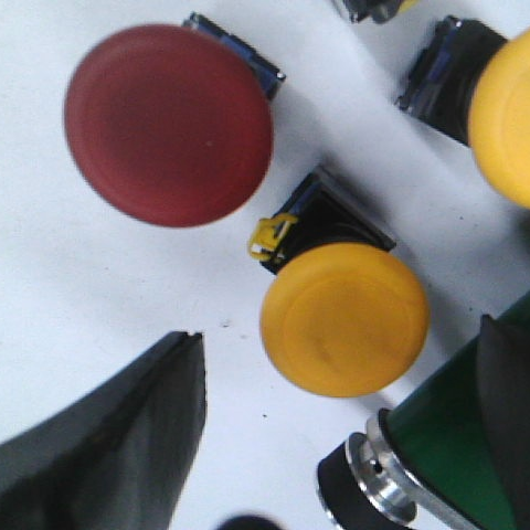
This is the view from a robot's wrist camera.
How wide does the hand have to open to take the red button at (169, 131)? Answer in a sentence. The real width of the red button at (169, 131) is roughly 3.7 cm.
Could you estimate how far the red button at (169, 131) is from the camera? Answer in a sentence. Looking through the camera, the red button at (169, 131) is about 10.1 cm away.
